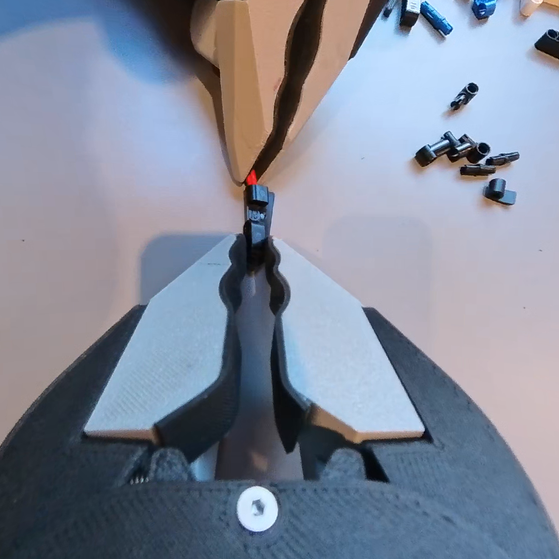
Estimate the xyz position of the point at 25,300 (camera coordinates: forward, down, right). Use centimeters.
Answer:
(13.3, 0.9, -10.4)

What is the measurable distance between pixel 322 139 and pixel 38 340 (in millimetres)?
158

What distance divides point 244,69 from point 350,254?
0.09m

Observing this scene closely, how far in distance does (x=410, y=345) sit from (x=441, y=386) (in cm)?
1.2

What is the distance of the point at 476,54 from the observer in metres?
0.20

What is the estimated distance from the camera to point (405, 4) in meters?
0.19

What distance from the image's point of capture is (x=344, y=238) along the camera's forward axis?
6.42 inches

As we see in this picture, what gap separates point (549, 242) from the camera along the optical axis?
7.09 inches

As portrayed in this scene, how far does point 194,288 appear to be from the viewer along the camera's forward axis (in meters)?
0.10

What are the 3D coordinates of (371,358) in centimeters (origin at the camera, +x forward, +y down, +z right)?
(8.2, 1.8, 2.1)

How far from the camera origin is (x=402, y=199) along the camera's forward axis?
17.3cm

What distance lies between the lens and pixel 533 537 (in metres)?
0.05

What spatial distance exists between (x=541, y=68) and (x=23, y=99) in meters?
0.28

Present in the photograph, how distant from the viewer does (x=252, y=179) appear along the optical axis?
152mm

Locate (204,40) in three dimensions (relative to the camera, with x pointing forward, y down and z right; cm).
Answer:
(14.1, -10.1, -3.2)

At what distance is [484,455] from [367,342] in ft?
0.10

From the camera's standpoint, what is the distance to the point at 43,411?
2.54 inches
